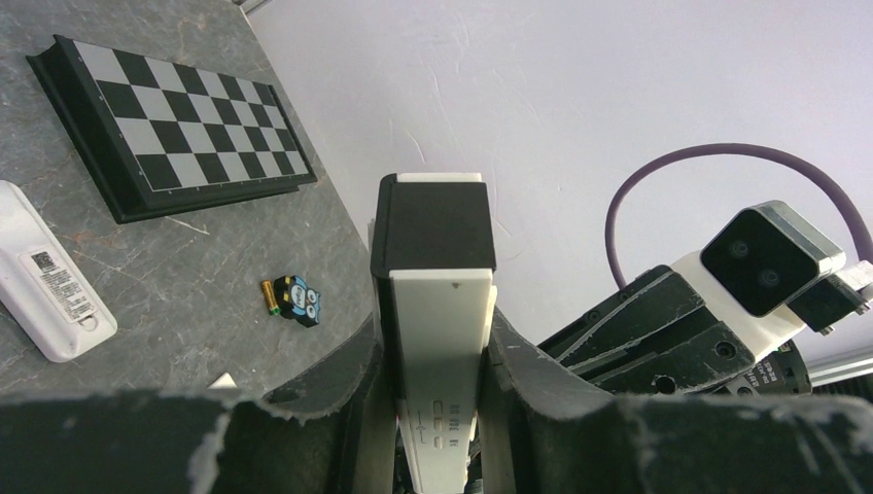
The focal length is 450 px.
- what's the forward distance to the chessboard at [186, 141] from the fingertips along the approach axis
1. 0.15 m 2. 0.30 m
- 2. 0.30 m
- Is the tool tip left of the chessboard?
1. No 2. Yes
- 1. No
